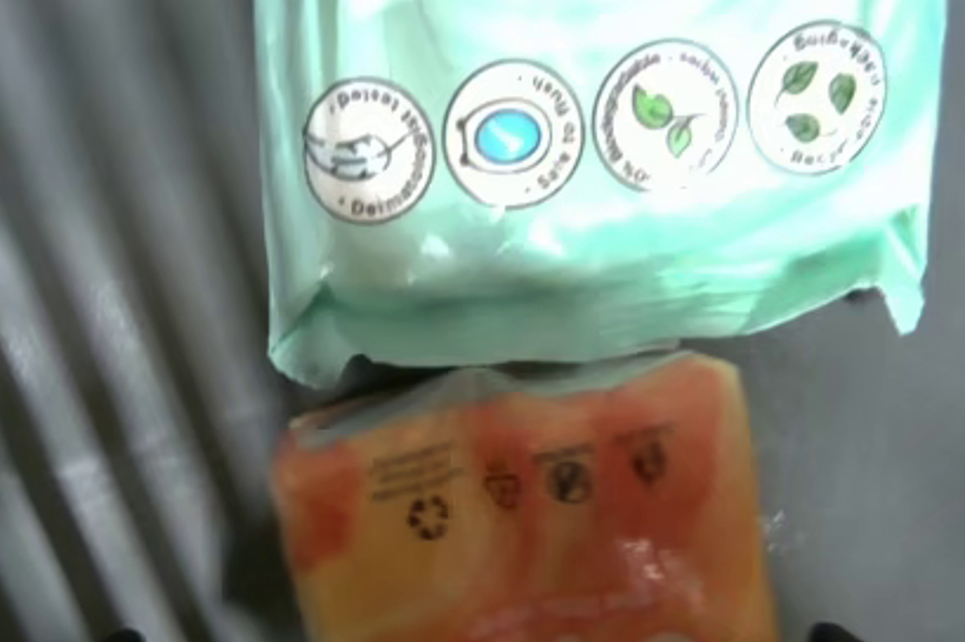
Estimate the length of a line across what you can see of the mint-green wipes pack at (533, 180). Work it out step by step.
Physical size ≈ 7.4 cm
Edge pixels: (265, 180), (930, 180)
Size in the image = 930 - 265 = 665 px
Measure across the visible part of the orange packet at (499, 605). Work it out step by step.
Physical size ≈ 4.9 cm
Edge pixels: (308, 620), (767, 586)
Size in the image = √((767 - 308)² + (620 - 586)²) = 460 px
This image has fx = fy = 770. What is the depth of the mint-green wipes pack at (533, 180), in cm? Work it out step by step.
Distance = focal length · physical size / size in the image = 770 · 7.4 / 665 = 8.6 cm
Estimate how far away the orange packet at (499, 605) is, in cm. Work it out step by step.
Distance = focal length · physical size / size in the image = 770 · 4.9 / 460 = 8.2 cm
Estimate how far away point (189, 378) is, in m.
0.106
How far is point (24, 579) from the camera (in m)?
0.110
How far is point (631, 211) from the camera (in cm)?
8.3
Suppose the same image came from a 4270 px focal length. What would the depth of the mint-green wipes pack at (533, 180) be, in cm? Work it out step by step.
Distance = focal length · physical size / size in the image = 4270 · 7.4 / 665 = 47.5 cm
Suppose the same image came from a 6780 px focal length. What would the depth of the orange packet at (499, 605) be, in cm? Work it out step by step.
Distance = focal length · physical size / size in the image = 6780 · 4.9 / 460 = 72.2 cm
